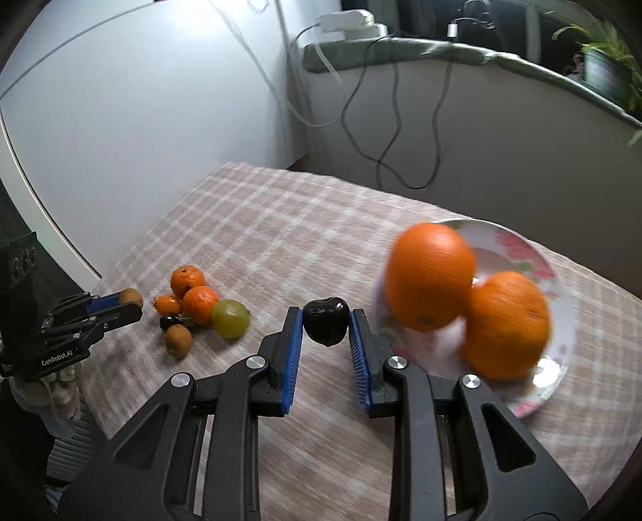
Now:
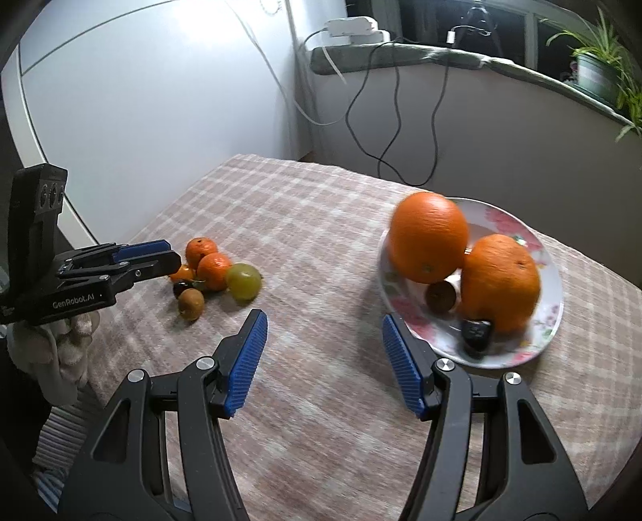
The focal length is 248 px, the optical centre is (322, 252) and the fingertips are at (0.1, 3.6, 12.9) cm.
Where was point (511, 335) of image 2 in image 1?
[515, 383]
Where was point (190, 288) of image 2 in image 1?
[176, 324]
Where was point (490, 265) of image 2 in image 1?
[500, 316]
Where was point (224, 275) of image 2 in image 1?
[210, 312]
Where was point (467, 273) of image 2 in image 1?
[473, 324]
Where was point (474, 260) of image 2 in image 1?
[481, 309]
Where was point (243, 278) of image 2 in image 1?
[228, 317]
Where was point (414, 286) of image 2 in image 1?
[413, 333]
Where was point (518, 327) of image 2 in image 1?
[523, 375]
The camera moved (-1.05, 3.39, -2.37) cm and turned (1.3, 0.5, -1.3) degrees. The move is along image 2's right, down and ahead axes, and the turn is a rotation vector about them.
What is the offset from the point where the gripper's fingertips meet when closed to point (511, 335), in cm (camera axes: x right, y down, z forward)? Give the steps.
Match in image 1: (515, 383)
Lens distortion: too large to triangulate
Depth by eye ≈ 13.9 cm
Right of the camera ≈ 14.3 cm
Down from the camera ≈ 6.3 cm
Offset = (right, down, depth) - fingertips = (14.3, 6.3, 13.9) - (0.1, 3.6, 12.9) = (14.2, 2.7, 1.0) cm
Between the fingers? no
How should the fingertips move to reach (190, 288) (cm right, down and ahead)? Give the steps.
Match in image 1: (176, 324)
Lens distortion: too large to triangulate
Depth by eye ≈ 21.3 cm
Right of the camera ≈ -12.7 cm
Down from the camera ≈ 3.5 cm
Offset = (right, down, depth) - fingertips = (-12.7, 3.5, 21.3) - (0.1, 3.6, 12.9) = (-12.8, -0.1, 8.4) cm
Between the fingers? no
